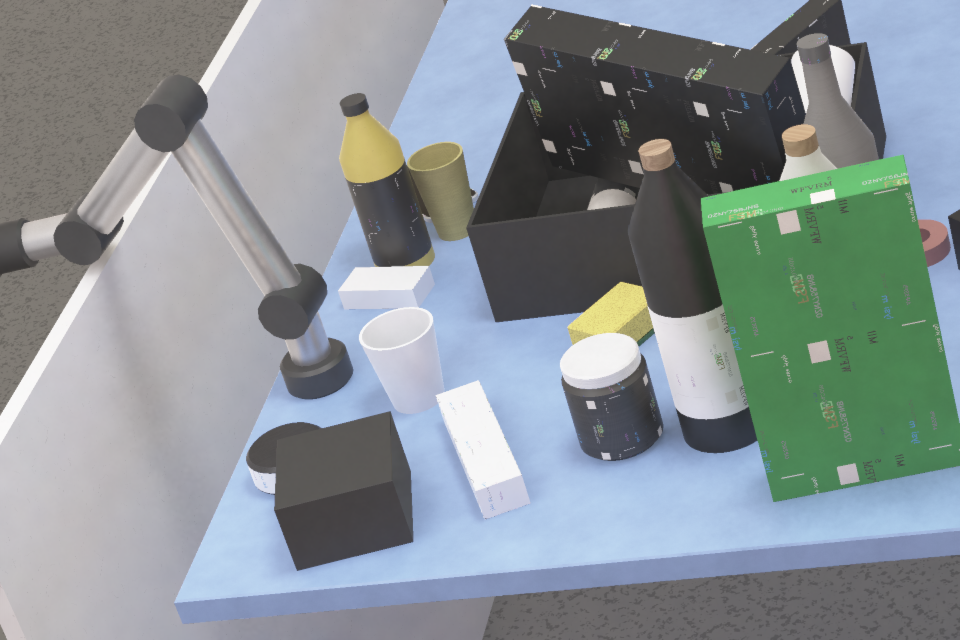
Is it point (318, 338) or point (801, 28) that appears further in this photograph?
point (801, 28)

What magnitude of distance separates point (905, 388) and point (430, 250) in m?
0.774

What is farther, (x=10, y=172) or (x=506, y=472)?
(x=10, y=172)

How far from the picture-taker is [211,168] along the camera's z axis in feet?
8.570

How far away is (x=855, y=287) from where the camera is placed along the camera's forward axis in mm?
2228

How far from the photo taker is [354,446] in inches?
97.63

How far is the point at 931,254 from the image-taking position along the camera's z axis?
2.616 m

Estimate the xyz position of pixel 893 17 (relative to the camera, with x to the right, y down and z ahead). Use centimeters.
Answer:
(50.3, -36.8, 312.5)

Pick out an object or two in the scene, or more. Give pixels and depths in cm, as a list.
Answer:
- box (483, 450): 248.6 cm

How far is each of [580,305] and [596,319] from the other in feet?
0.298

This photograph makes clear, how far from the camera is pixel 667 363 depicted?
241.3 centimetres

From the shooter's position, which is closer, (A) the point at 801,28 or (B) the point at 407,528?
(B) the point at 407,528

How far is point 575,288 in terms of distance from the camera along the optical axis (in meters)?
2.713

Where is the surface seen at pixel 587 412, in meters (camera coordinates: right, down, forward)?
(0.102, 0.088, 2.446)

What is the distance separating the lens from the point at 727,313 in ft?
7.371

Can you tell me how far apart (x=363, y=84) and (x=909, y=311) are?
1.552 meters

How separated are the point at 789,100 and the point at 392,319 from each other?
465 millimetres

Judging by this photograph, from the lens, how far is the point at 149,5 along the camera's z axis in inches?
253.46
